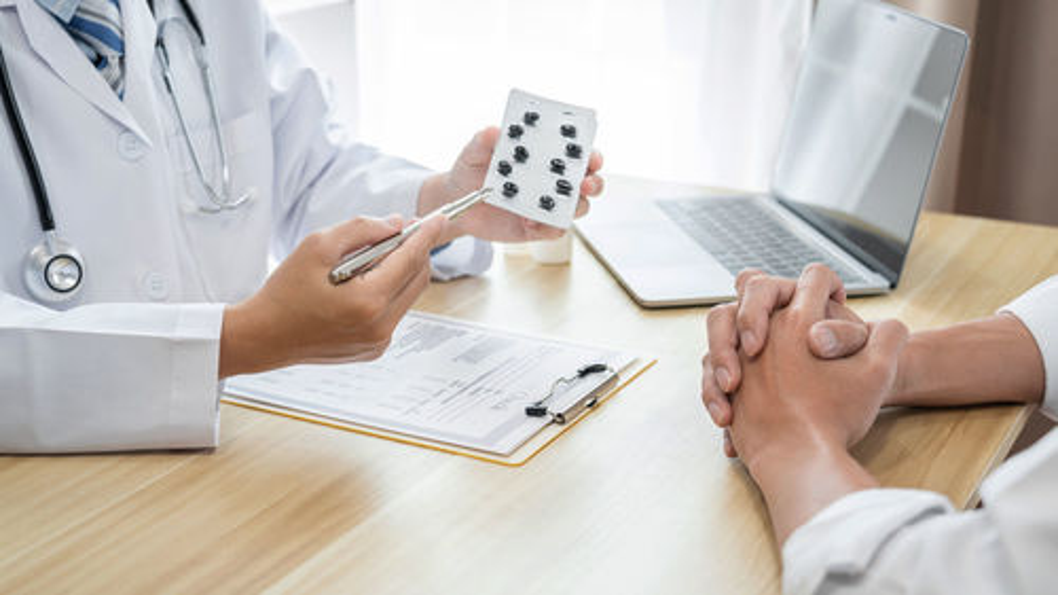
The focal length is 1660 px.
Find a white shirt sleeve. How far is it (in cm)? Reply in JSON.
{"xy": [337, 166], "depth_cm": 137.8}
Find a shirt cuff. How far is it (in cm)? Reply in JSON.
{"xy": [195, 377], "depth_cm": 104.8}
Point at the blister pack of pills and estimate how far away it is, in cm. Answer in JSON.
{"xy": [540, 157], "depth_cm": 118.8}
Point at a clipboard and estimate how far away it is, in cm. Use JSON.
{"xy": [451, 388], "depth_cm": 110.5}
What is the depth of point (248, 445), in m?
1.04
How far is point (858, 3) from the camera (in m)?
1.40
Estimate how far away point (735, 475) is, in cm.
101.8
